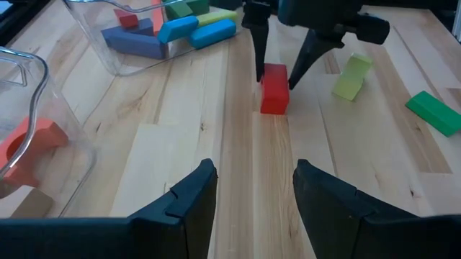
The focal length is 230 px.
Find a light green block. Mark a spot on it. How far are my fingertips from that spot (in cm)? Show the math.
Where the fingertips would meet: at (254, 172), depth ≈ 11.0 cm
Light green block: at (351, 78), depth ≈ 29.8 cm
Ahead = object depth - fingertip depth = 29.8 - 11.0 = 18.8 cm
Right of the fingertips ≈ 14.2 cm
Down from the fingertips ≈ -8.8 cm
Distance = √(ahead² + right² + down²) = √(18.8² + 14.2² + (-8.8)²) = 25.1 cm
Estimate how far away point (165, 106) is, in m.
0.29
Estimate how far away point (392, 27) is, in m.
0.42
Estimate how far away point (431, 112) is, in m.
0.29
